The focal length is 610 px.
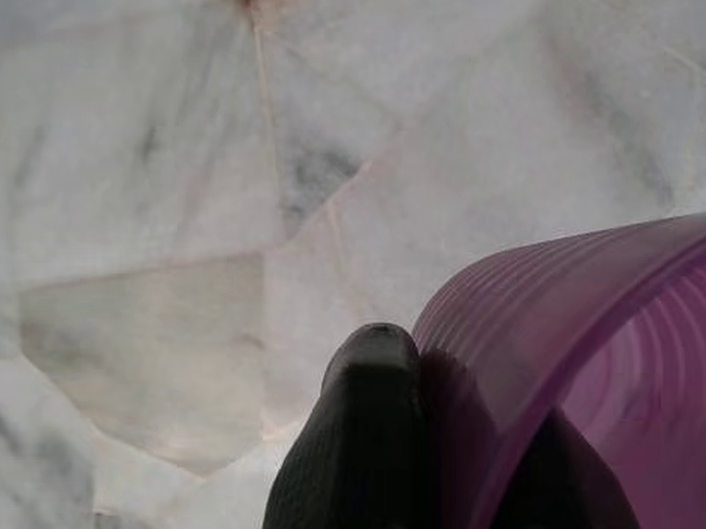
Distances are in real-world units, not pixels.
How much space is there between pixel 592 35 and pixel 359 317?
0.410 metres

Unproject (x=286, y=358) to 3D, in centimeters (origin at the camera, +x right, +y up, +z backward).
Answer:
(-7.9, -11.5, -73.4)

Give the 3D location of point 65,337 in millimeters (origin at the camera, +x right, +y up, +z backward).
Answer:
(-388, -100, -831)

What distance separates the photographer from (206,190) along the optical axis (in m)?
0.780

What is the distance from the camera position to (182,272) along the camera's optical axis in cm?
78.4

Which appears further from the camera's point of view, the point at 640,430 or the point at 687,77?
the point at 687,77

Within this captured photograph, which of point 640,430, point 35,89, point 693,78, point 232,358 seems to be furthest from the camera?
point 35,89

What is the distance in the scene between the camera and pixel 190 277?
0.780 metres

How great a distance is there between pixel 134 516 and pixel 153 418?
131 mm

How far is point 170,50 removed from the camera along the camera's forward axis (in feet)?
2.691

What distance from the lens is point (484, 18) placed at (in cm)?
70.5

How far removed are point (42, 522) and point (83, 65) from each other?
24.53 inches

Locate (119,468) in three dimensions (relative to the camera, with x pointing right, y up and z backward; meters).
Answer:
(-0.305, -0.268, -0.793)

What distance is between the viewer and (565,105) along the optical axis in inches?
26.54

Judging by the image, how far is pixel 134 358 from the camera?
799 mm

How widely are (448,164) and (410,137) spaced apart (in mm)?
55

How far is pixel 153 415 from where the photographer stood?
78.5 cm

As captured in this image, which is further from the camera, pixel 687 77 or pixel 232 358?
pixel 232 358

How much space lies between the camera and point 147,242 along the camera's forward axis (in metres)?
0.803

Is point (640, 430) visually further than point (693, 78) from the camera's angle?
No

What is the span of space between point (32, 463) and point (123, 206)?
37.2cm

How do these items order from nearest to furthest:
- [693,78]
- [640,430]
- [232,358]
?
1. [640,430]
2. [693,78]
3. [232,358]

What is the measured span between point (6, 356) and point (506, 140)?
28.55 inches
